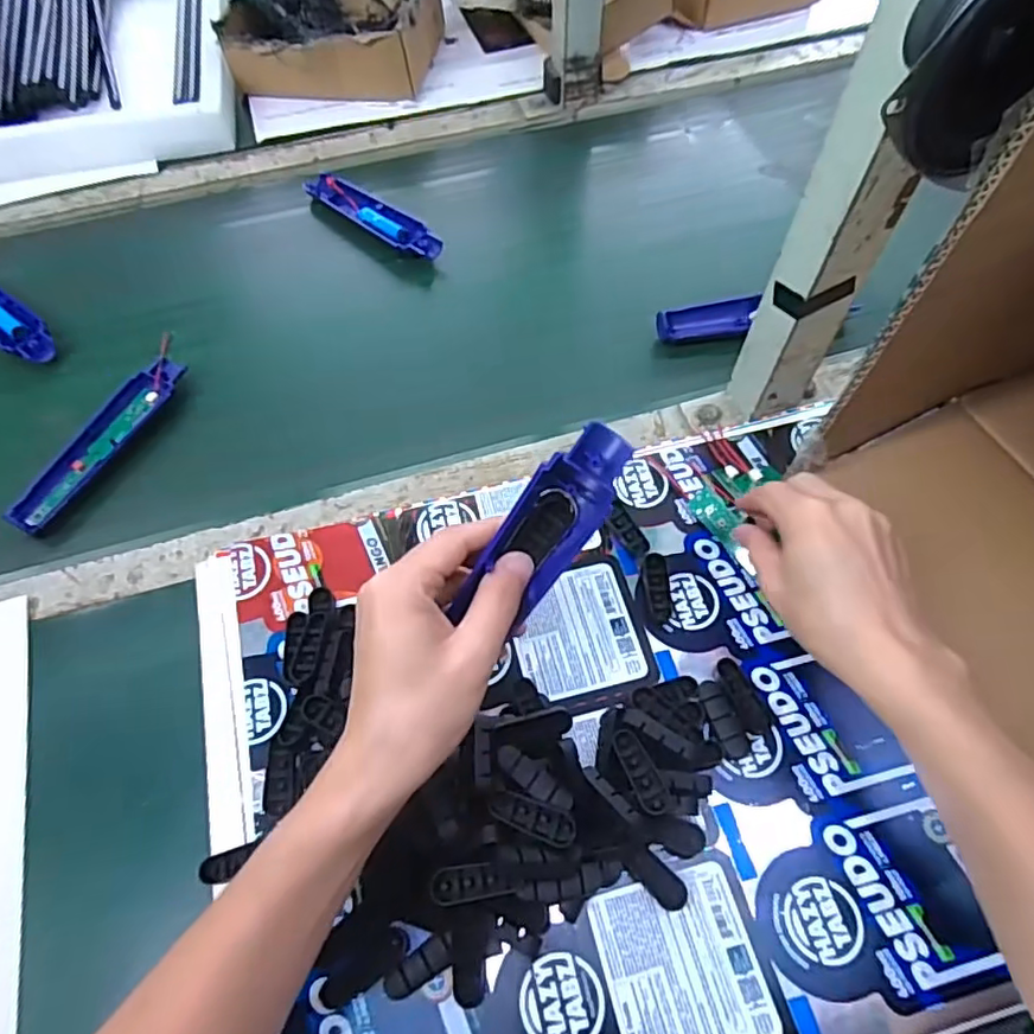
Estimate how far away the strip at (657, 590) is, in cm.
47.2
